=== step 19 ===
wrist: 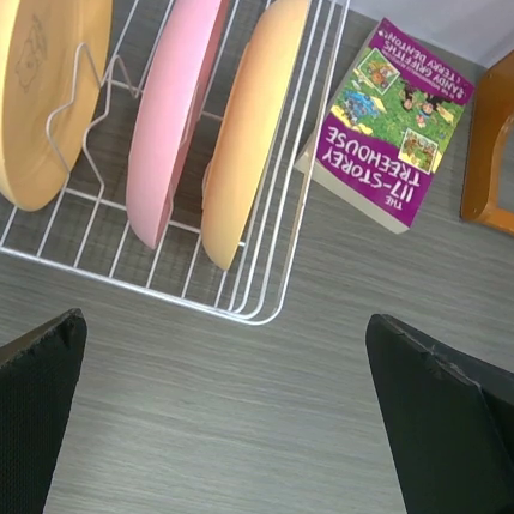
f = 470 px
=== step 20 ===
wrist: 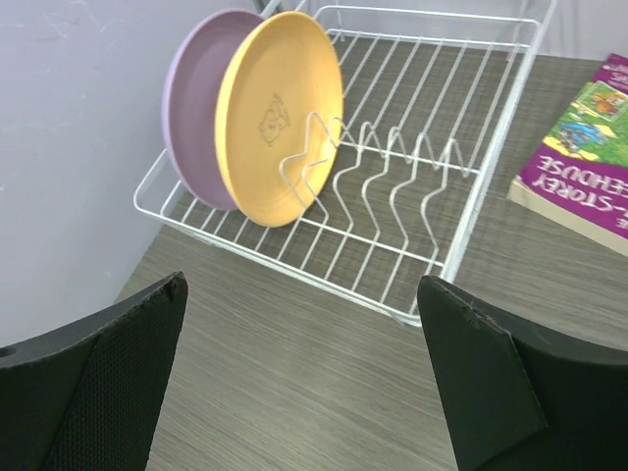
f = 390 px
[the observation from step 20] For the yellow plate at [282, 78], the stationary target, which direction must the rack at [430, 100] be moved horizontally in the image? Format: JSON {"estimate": "left"}
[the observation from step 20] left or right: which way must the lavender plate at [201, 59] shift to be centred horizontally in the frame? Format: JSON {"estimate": "right"}
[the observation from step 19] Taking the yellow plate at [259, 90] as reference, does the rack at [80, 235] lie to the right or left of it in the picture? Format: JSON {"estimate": "left"}
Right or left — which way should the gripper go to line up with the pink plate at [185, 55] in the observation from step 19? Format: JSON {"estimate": "left"}
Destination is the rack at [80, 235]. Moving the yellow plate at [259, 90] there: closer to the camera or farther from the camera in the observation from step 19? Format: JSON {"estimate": "farther"}
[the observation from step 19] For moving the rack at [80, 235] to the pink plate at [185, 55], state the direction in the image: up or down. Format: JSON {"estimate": "up"}
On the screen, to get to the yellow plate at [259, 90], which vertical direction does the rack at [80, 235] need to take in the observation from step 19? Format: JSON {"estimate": "up"}
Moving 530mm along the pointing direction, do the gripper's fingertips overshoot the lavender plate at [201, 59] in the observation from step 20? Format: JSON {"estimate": true}
